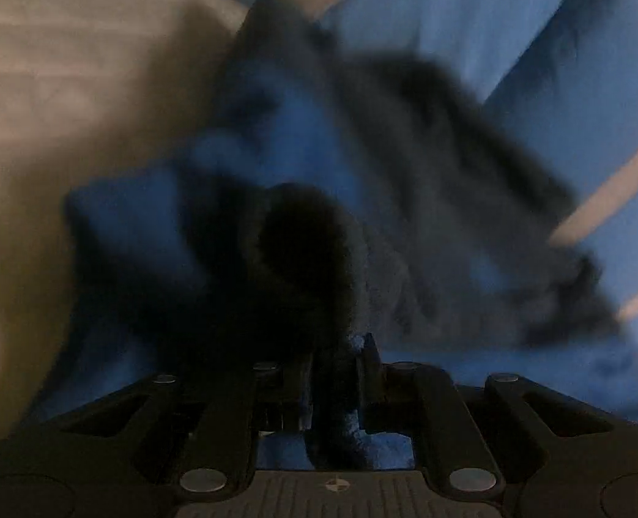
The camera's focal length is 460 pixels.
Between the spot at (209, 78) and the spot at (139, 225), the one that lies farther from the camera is the spot at (209, 78).
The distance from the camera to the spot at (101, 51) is 23.2 centimeters.
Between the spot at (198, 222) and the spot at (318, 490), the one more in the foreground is the spot at (318, 490).
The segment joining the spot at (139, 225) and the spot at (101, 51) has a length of 15.4 centimeters.
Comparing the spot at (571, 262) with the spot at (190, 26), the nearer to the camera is the spot at (190, 26).
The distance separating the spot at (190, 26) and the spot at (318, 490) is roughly 32.0 centimeters.
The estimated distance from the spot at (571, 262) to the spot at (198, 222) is 43.8 centimeters.
